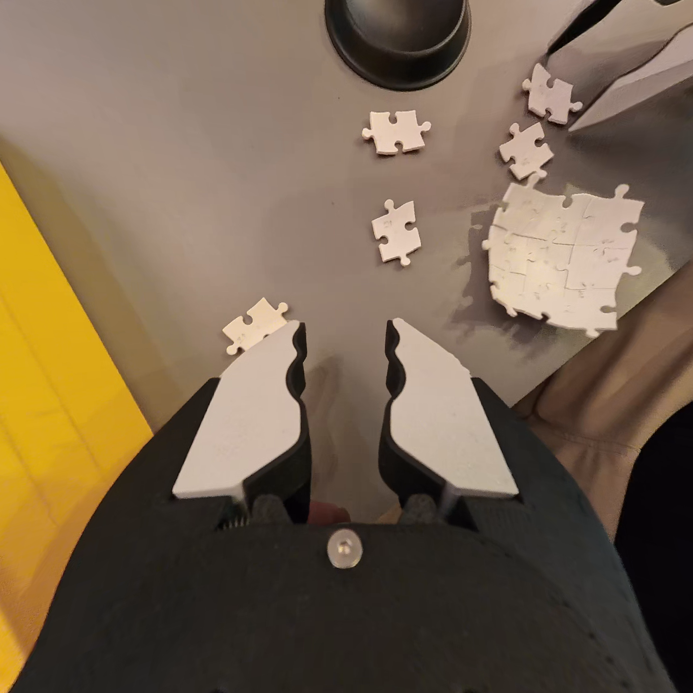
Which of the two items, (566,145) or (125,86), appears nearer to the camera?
(125,86)

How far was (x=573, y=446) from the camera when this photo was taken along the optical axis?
0.225 meters

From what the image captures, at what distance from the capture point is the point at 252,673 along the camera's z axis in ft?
0.122

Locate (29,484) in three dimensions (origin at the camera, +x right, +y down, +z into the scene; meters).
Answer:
(-0.094, 0.041, 0.086)

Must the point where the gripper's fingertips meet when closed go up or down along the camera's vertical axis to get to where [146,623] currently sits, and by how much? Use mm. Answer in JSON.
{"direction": "down", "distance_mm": 50}

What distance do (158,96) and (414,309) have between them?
19.4 centimetres

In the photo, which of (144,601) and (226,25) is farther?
(226,25)

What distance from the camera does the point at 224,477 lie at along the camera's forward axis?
2.50 inches

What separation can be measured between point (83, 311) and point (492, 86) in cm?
28.0

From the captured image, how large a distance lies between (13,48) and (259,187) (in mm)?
153

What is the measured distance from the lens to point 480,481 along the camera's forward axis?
63 millimetres

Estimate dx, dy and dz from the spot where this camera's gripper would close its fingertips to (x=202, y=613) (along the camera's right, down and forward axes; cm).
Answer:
(-2.1, 4.9, -10.1)

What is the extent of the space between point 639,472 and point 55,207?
1.291 ft

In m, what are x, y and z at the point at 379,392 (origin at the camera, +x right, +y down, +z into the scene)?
(0.020, 0.028, 0.175)

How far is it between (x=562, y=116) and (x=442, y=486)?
0.803 ft

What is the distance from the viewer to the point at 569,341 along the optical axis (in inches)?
7.30

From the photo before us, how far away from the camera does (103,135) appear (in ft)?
0.543

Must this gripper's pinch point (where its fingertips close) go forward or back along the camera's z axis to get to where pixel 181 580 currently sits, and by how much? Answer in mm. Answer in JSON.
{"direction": "back", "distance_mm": 98}

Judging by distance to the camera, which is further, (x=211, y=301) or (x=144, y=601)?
(x=211, y=301)

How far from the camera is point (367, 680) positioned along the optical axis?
1.45 inches

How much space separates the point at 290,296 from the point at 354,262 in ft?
0.143

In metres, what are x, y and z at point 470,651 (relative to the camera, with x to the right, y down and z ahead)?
(0.017, 0.041, 0.039)

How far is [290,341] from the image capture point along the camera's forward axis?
4.29 inches

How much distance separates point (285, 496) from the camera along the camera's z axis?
7.4 cm

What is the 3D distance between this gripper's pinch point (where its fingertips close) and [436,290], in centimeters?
7.1

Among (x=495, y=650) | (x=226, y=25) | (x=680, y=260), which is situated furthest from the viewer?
(x=680, y=260)

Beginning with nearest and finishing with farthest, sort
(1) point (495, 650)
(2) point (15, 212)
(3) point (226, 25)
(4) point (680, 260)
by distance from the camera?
1. (1) point (495, 650)
2. (2) point (15, 212)
3. (3) point (226, 25)
4. (4) point (680, 260)
